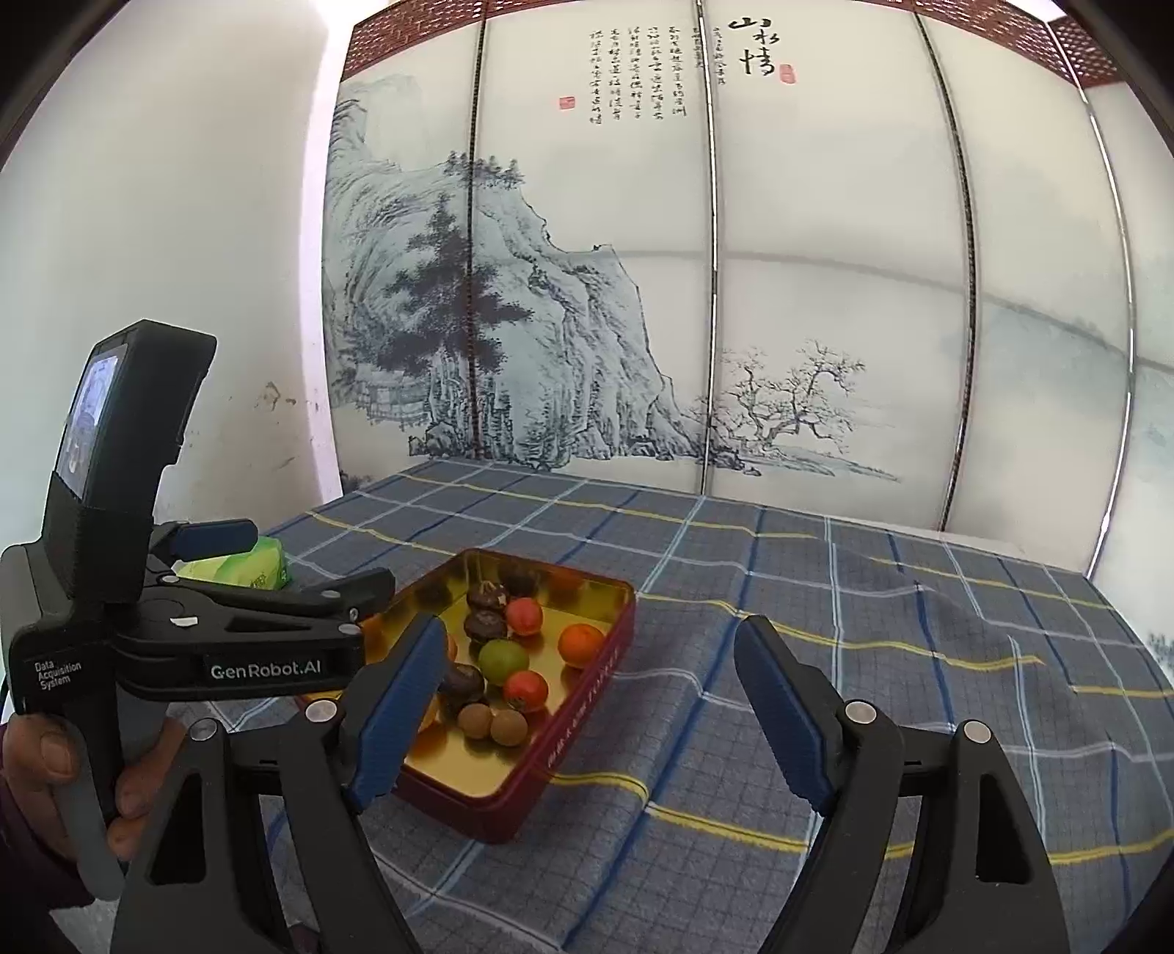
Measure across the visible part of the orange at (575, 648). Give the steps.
True size ~ 3.6 cm
Edges: (566, 664), (590, 625)
Size in pixels = sqrt((590 - 566)**2 + (664 - 625)**2) = 46 px
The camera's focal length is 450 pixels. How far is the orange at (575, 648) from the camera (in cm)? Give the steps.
Distance = focal length * true size / size in pixels = 450 * 3.6 / 46 = 35.2 cm
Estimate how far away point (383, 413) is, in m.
1.041
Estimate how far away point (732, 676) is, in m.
0.333
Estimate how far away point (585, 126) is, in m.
0.675
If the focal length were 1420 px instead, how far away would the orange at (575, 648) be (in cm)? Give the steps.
Distance = focal length * true size / size in pixels = 1420 * 3.6 / 46 = 111.1 cm
